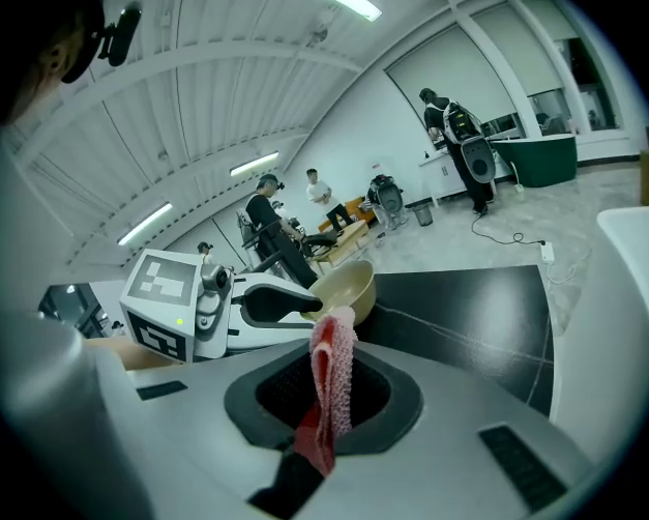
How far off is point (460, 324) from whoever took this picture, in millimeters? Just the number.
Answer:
115
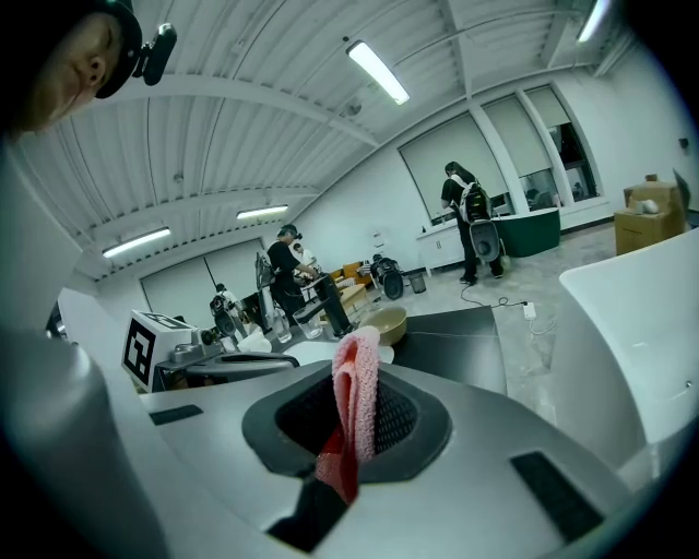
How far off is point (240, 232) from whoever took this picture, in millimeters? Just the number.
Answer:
4123
